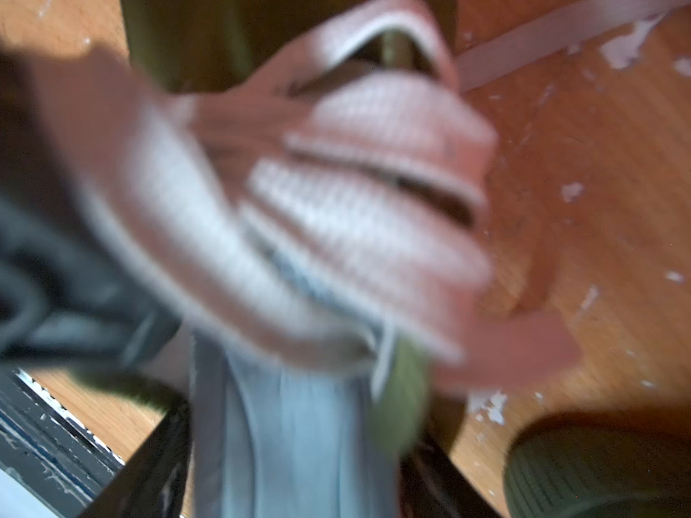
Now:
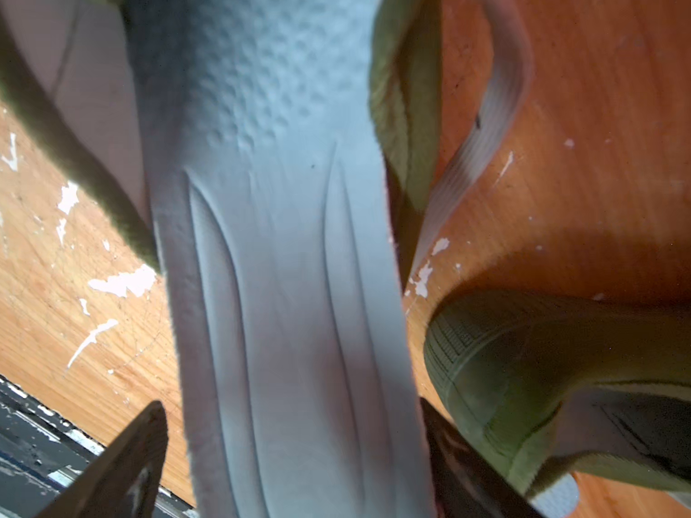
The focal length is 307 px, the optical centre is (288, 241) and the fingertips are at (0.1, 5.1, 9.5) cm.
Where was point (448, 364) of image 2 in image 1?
out of view
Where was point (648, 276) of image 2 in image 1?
out of view
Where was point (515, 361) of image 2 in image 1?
out of view
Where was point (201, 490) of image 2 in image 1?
out of view
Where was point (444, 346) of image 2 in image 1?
[526, 495]
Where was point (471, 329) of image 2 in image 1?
[557, 482]
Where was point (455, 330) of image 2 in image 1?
[537, 477]
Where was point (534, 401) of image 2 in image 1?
out of view
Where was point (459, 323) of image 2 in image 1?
[542, 469]
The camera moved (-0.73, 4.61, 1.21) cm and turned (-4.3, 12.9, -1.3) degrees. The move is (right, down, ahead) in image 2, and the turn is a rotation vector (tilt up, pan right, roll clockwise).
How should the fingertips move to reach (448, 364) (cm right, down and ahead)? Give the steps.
In image 1: out of view, so can't triangulate
Depth: about 14.6 cm
Right of the camera: about 7.6 cm
Down from the camera: about 5.5 cm
From the fingertips = (right, down, depth) - fingertips = (7.6, 5.5, 14.6) - (0.1, 5.1, 9.5) = (7.5, 0.4, 5.1) cm
Between the fingers? no
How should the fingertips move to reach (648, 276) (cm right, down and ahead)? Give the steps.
In image 1: out of view, so can't triangulate
Depth: about 15.8 cm
Right of the camera = (x - centre x) * depth / focal length = (648 - 288) * 15.8 / 307 = 18.5 cm
Down from the camera = (y - centre y) * depth / focal length = (276 - 241) * 15.8 / 307 = 1.8 cm
From the fingertips = (right, down, depth) - fingertips = (18.5, 1.8, 15.8) - (0.1, 5.1, 9.5) = (18.4, -3.3, 6.3) cm
Between the fingers? no
